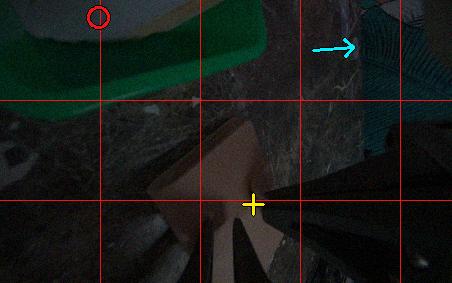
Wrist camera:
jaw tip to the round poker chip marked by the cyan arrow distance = 384 millimetres
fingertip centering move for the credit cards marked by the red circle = 42 millimetres left; 98 millimetres up
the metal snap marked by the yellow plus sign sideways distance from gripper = 24 millimetres right
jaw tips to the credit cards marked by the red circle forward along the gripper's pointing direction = 6 millimetres
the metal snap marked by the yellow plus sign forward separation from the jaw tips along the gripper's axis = 20 millimetres
